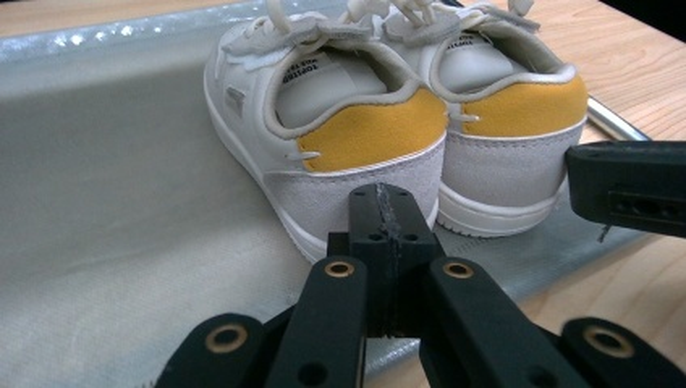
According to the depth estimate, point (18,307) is 12.5 cm from the camera.
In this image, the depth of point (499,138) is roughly 12.1 cm.
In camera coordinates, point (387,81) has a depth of 11.7 cm.
